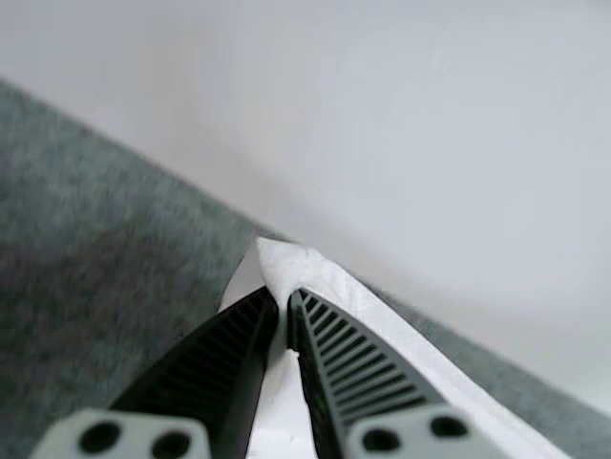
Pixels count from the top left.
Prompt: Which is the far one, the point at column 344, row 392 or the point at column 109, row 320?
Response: The point at column 109, row 320

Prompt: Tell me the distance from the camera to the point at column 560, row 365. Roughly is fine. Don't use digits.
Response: Two hundred eighty-eight millimetres

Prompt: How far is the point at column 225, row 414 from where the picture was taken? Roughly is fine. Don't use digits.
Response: Eighty-three millimetres

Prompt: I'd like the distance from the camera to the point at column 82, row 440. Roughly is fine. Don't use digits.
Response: Seventy millimetres

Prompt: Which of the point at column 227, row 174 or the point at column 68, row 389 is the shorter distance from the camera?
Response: The point at column 68, row 389

